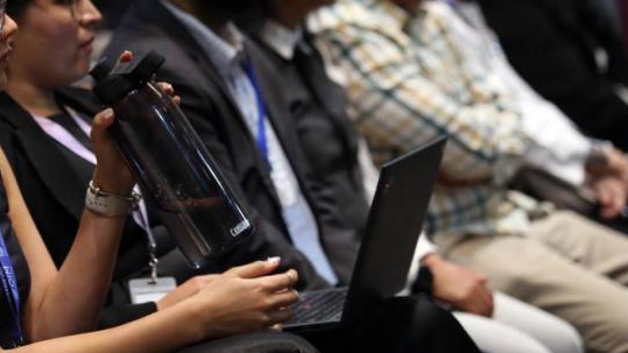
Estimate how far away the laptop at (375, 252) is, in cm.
389.4
